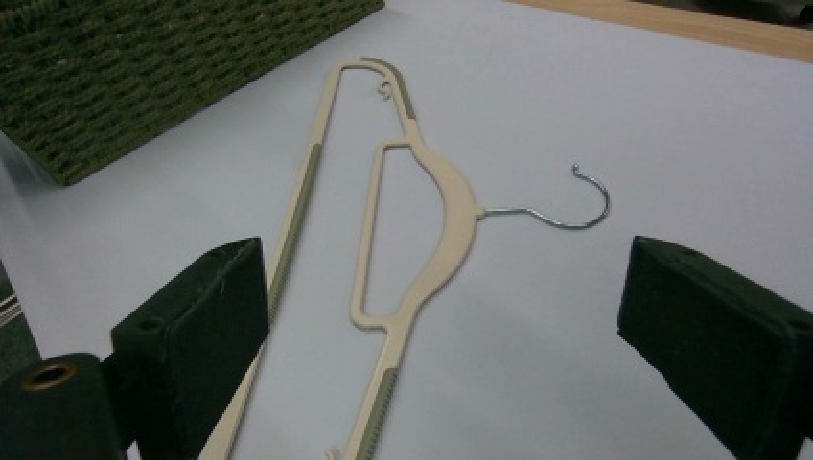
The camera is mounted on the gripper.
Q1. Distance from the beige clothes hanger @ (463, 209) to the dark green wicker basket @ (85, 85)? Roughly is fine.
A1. 0.30 metres

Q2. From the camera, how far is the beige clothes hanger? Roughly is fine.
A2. 0.26 metres

